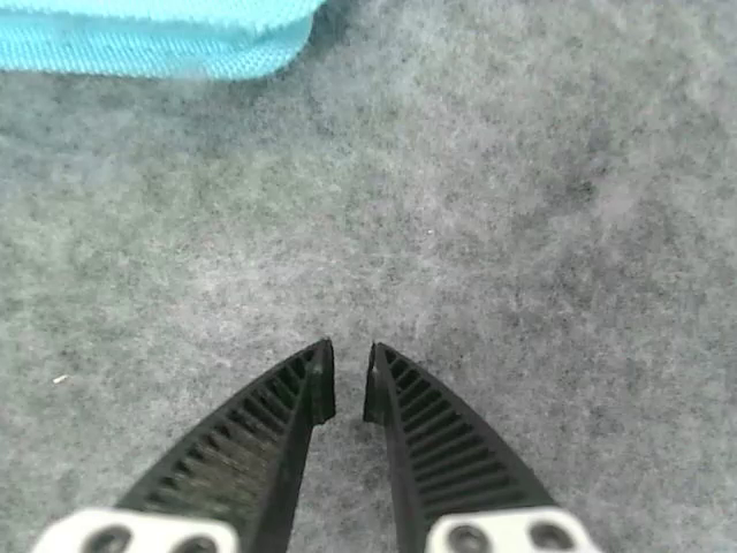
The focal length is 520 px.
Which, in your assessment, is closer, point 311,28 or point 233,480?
point 233,480

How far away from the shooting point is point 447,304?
0.14 meters

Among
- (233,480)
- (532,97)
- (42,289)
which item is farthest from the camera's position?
(532,97)

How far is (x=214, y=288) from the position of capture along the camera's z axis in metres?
0.14

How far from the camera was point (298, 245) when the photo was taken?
0.14 meters

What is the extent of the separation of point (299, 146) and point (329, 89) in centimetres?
1.9

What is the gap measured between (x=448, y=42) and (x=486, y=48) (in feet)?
0.04

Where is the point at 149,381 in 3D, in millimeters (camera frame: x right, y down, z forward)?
(-58, 27, 132)

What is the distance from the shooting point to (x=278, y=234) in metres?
0.14

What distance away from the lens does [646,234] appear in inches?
5.95

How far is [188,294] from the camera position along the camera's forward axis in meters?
0.14

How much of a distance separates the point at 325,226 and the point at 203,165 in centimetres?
3.6

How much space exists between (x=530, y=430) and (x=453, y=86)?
0.10m

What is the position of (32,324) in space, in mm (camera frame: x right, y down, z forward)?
(-87, 12, 130)

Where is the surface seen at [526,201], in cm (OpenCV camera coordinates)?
(4.2, -2.2, 14.8)

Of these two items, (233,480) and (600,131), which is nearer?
(233,480)

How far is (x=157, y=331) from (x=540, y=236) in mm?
107

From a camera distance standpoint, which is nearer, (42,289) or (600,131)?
(42,289)

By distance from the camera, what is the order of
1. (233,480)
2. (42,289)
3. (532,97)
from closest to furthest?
(233,480), (42,289), (532,97)

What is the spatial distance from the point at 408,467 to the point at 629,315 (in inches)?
3.58

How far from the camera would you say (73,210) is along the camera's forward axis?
0.13 metres

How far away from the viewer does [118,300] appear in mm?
133

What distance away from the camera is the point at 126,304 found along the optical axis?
13.3cm
